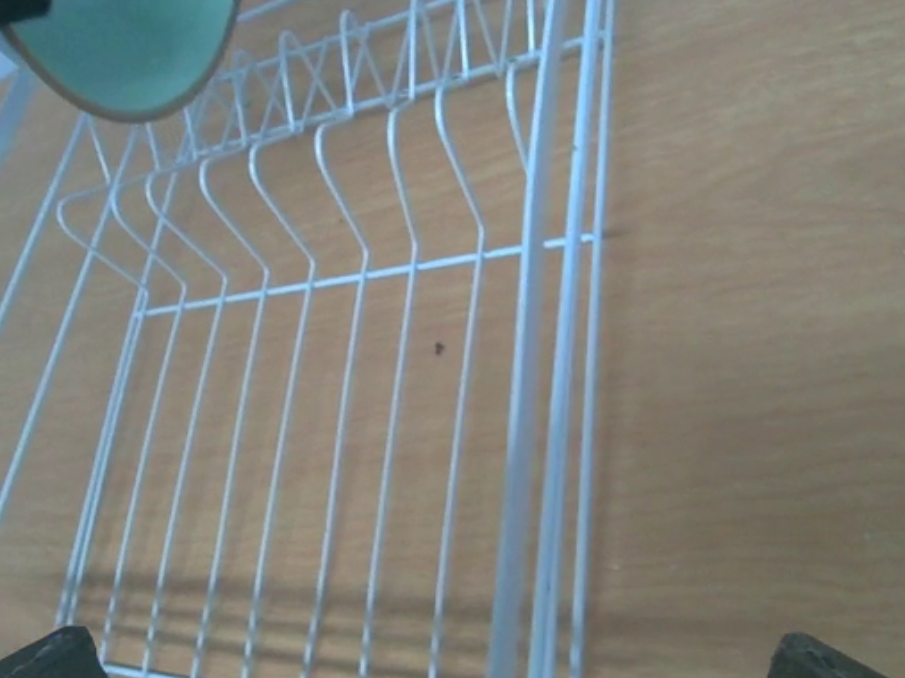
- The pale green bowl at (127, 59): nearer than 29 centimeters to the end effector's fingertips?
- yes
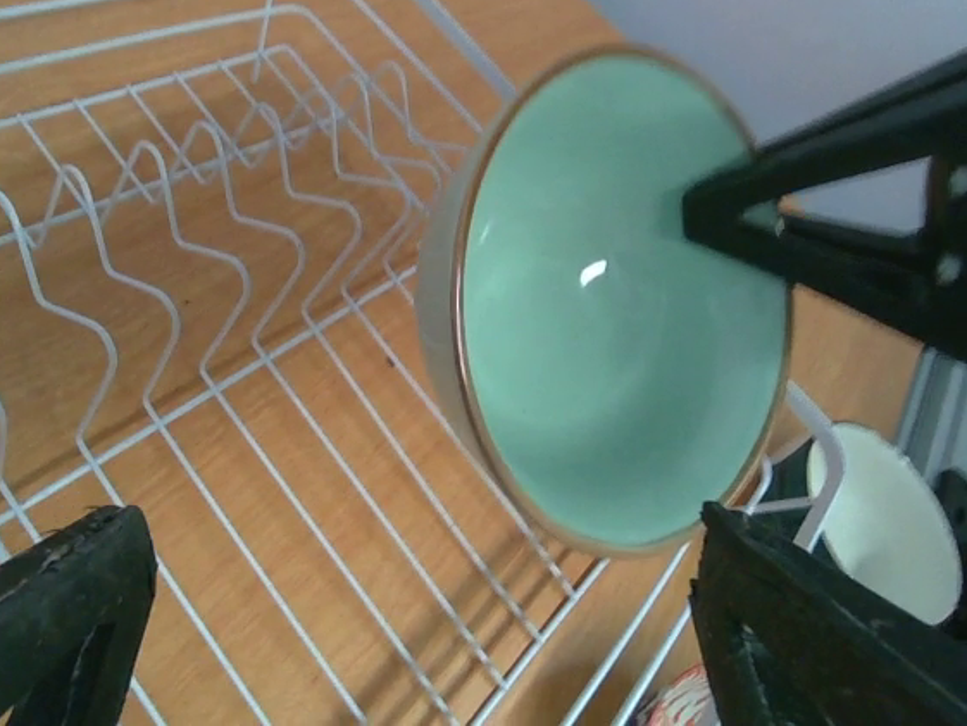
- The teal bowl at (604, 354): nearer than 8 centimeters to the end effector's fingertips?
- no
